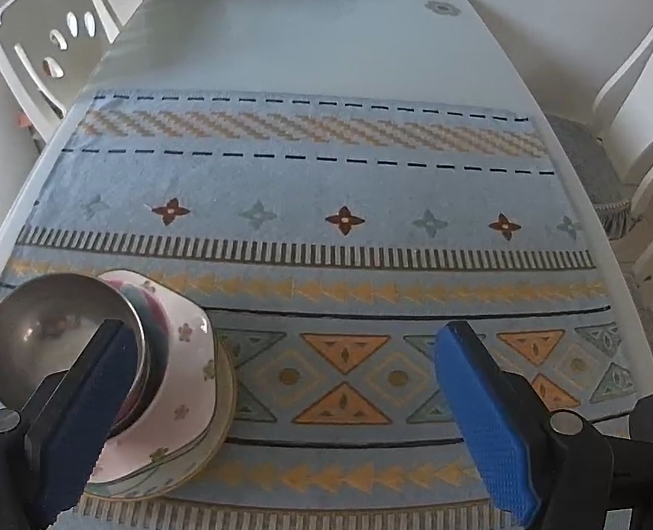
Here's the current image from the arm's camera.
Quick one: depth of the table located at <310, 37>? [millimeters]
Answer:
806 millimeters
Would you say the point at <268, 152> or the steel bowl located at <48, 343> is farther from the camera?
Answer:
the point at <268, 152>
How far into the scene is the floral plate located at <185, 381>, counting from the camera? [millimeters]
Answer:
375 millimeters
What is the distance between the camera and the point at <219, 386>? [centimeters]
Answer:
36.9 centimeters
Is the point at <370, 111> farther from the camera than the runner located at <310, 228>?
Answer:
yes
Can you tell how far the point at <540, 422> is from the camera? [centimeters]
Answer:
8.6 centimeters
